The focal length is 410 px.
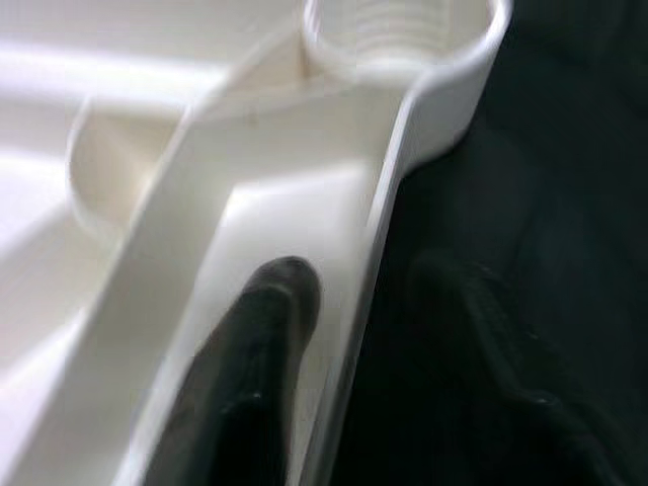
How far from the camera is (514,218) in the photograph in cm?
14.3

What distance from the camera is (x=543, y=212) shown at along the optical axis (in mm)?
144

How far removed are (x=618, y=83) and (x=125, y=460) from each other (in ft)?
0.740

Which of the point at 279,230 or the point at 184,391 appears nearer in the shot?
the point at 184,391

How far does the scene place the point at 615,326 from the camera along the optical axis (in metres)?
0.125

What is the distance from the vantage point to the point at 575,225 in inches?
5.55

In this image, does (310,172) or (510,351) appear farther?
(310,172)

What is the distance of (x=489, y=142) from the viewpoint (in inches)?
6.22

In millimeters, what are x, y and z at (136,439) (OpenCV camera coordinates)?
(-59, 60, 125)

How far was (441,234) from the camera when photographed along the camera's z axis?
0.142 metres

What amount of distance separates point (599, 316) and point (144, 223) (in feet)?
0.479

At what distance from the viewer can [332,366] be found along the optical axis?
0.079 m

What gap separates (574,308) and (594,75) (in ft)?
0.340

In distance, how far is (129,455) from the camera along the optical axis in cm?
12.3

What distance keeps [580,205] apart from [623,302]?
3.6cm

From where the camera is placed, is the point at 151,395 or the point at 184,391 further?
the point at 151,395

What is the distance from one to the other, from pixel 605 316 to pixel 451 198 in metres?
0.061

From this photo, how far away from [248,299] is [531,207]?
0.116 meters

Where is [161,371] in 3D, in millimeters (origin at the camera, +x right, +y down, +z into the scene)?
(-53, 41, 131)

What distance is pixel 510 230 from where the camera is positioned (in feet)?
0.464

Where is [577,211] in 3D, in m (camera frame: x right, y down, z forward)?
(0.089, -0.012, 0.143)
